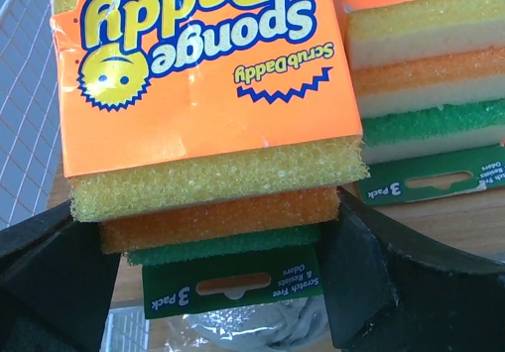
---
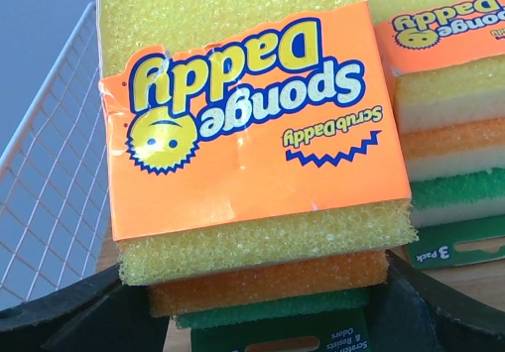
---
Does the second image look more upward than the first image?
yes
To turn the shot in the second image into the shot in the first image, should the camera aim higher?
no
